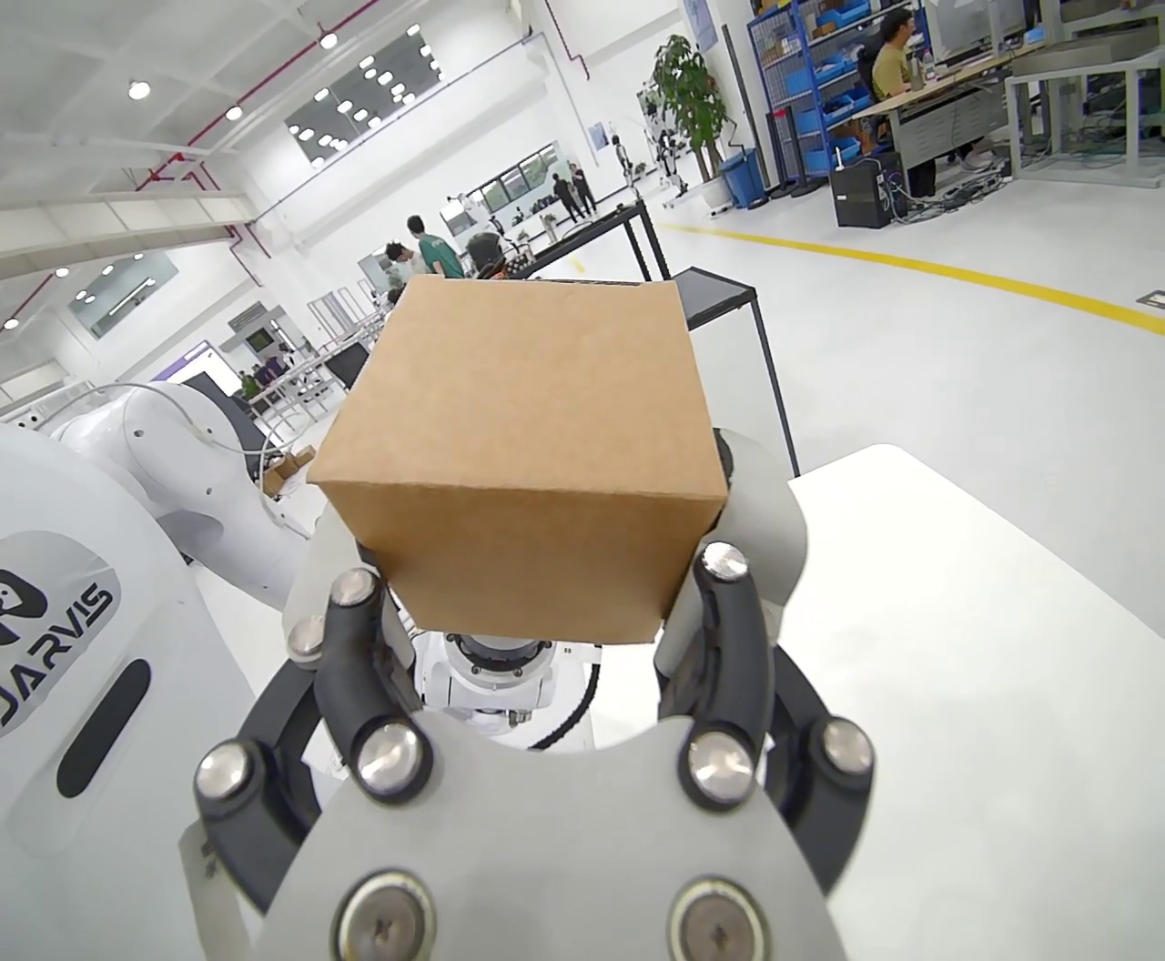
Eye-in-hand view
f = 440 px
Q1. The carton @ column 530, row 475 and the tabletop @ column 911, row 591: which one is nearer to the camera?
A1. the carton

